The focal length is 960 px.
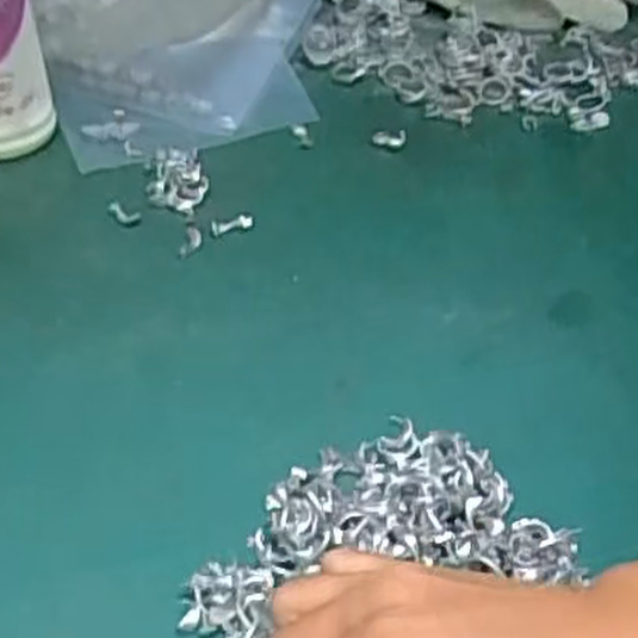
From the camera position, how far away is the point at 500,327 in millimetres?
476

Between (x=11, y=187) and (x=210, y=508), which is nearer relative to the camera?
(x=210, y=508)

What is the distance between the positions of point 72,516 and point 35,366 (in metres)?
0.09

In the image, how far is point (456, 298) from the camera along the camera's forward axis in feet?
1.60

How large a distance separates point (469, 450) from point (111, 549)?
147 mm

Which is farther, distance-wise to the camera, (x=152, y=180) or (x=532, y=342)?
(x=152, y=180)

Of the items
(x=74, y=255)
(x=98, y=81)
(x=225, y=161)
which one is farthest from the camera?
(x=98, y=81)

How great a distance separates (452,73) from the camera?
2.167 feet

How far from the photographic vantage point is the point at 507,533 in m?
0.36

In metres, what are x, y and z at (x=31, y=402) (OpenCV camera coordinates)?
(-0.125, 0.037, 0.435)

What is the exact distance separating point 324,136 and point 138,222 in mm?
135

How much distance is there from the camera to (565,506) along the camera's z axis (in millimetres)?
379

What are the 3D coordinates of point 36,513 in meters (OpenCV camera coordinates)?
(-0.111, 0.077, 0.391)

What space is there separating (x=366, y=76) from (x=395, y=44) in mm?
54

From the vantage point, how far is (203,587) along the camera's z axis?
13.97 inches

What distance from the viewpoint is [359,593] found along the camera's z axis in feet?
0.94

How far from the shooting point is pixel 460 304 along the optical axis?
486 millimetres

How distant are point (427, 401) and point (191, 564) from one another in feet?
0.42

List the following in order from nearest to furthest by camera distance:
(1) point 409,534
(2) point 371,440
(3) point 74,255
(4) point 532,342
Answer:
(1) point 409,534 → (2) point 371,440 → (4) point 532,342 → (3) point 74,255

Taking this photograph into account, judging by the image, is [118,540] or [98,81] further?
[98,81]

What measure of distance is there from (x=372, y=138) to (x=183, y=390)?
23.8 centimetres

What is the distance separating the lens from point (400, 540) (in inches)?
14.06

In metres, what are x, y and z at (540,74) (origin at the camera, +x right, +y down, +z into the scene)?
(0.155, -0.170, 0.661)
